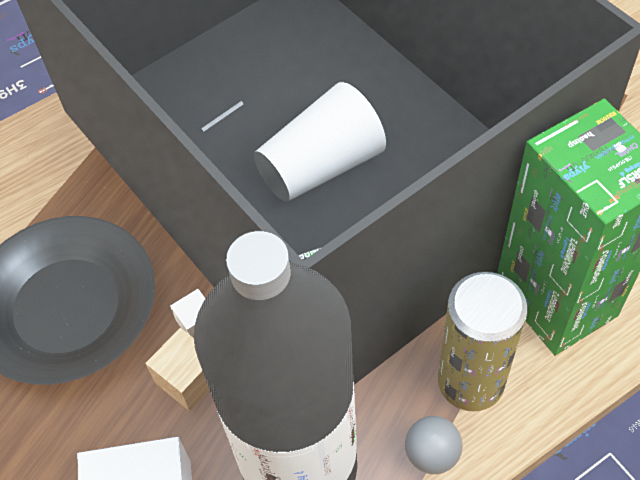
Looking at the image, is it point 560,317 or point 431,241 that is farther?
point 560,317

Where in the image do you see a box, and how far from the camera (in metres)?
(576, 225), 0.626 metres

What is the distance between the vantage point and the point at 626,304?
78.2 centimetres

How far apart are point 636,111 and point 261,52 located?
366 millimetres

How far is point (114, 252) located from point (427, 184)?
33.9 cm

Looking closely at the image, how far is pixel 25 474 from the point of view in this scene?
73.1 centimetres

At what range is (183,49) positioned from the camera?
3.126 ft

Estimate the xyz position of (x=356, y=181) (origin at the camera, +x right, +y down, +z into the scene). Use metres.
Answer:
(0.033, -0.053, 0.857)

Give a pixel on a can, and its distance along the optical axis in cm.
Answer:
(480, 340), 63.0 cm

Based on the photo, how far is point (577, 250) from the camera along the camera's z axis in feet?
2.105

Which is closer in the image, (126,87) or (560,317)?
(126,87)

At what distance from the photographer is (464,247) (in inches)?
27.83

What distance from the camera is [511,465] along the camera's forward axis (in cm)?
71.6

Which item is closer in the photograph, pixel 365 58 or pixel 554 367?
pixel 554 367

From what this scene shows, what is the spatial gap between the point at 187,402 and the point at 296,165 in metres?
0.216

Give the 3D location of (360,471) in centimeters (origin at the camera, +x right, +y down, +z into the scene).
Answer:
(3.1, 17.6, 71.9)

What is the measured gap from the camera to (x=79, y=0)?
0.832 metres

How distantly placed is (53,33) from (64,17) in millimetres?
70

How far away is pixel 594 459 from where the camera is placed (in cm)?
149.2
